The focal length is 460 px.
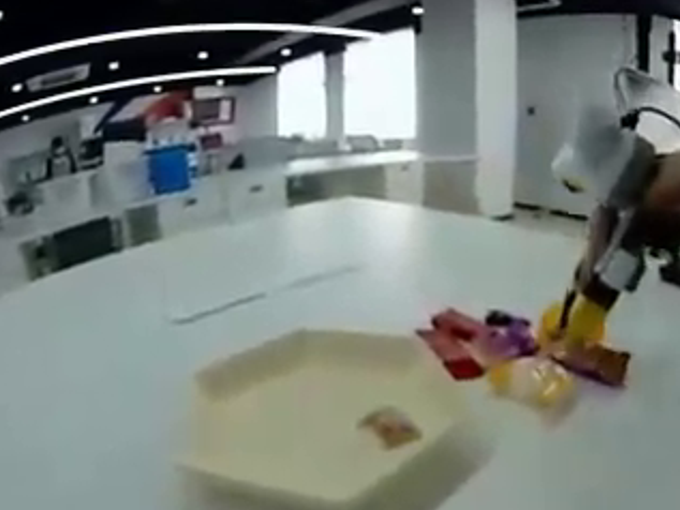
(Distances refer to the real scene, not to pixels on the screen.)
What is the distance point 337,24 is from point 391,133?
172.9 centimetres

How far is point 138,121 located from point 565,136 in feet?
17.321

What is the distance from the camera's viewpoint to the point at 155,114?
6024mm

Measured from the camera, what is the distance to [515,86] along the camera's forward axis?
14.597 feet

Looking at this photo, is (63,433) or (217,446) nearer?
(217,446)

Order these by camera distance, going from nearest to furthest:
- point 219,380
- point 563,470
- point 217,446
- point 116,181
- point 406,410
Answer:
point 563,470, point 217,446, point 406,410, point 219,380, point 116,181

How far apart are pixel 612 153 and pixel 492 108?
4457 mm

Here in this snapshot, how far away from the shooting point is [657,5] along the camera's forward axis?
0.661 meters

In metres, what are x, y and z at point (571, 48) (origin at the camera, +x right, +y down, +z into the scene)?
(2.395, -2.466, 4.217)

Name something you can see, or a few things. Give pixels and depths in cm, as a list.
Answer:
- tray (273, 459): 28.2 cm

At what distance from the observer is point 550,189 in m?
4.708

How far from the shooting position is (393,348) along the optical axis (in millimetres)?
386

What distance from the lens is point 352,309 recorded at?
0.548 metres

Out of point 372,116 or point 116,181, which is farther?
point 372,116

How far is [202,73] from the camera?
6266 mm

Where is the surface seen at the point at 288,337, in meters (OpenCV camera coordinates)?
(-0.048, 0.074, 0.409)

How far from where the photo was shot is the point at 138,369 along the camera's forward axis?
445mm

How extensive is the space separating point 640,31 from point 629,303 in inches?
29.55
